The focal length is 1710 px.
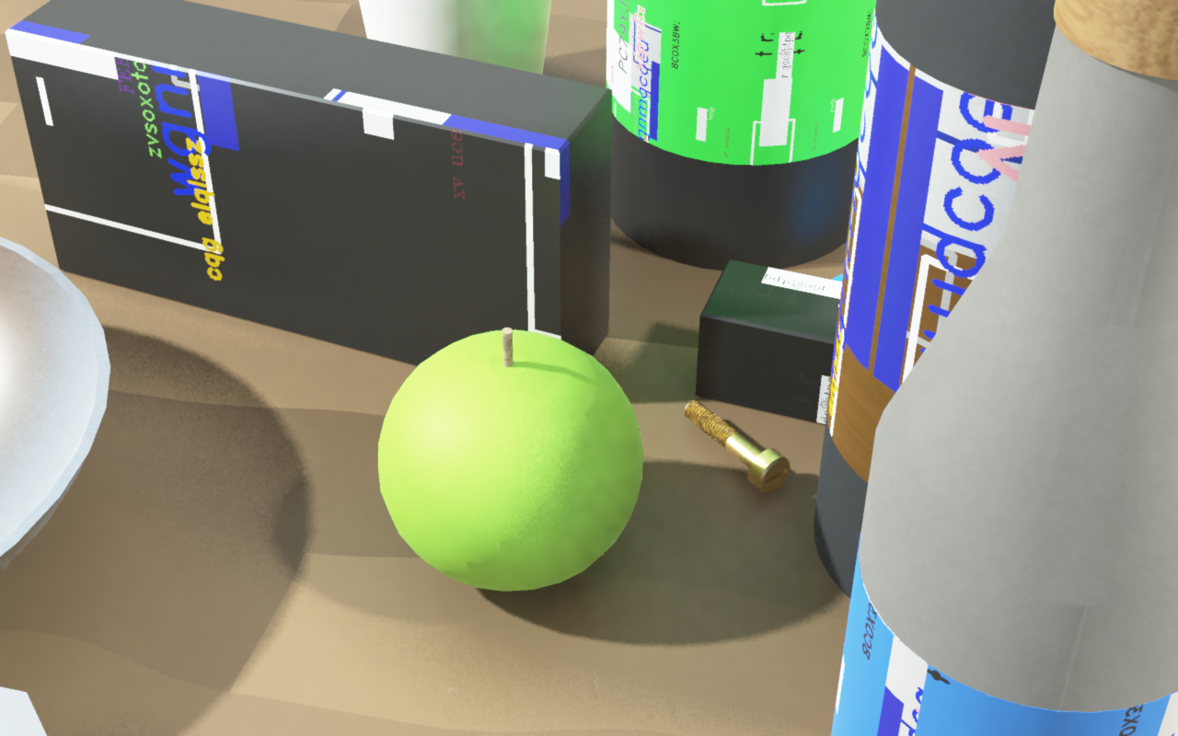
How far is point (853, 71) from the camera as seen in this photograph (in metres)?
0.516

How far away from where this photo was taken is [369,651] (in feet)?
1.378

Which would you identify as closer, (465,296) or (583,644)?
(583,644)

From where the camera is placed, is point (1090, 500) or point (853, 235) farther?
point (853, 235)

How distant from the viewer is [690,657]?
0.419 m

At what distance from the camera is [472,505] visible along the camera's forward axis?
39.9cm

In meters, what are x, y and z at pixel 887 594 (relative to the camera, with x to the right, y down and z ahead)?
(0.047, 0.036, 0.269)

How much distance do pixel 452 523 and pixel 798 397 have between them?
12.6cm

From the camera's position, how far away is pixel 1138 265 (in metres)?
0.225

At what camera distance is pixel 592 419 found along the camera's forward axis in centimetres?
40.7

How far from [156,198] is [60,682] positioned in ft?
0.523

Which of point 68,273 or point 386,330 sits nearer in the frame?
point 386,330

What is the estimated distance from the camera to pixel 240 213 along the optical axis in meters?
0.499

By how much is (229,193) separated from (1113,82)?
1.083 ft

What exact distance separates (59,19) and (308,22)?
0.627ft

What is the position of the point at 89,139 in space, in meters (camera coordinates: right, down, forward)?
(-0.148, -0.068, 0.505)

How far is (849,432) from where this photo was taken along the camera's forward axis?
0.410 m
